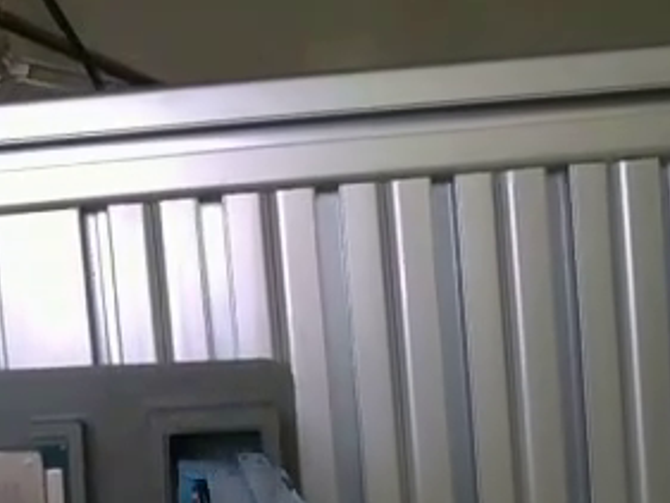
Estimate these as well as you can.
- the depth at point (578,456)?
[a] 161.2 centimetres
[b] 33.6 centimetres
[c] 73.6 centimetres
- b
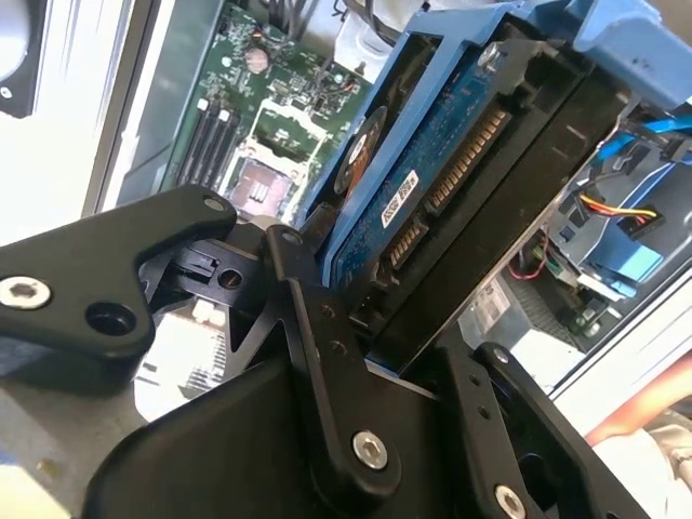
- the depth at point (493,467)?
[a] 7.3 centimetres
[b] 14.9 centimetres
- a
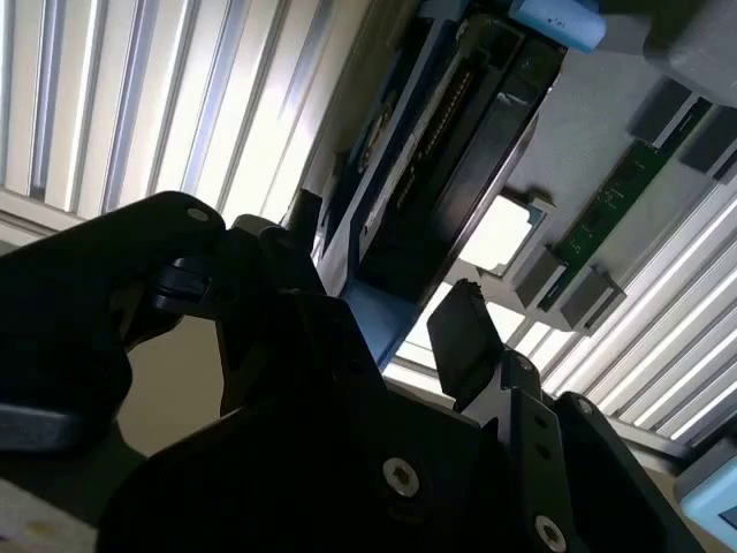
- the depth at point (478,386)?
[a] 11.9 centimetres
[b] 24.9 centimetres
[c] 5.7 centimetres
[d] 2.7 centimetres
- a
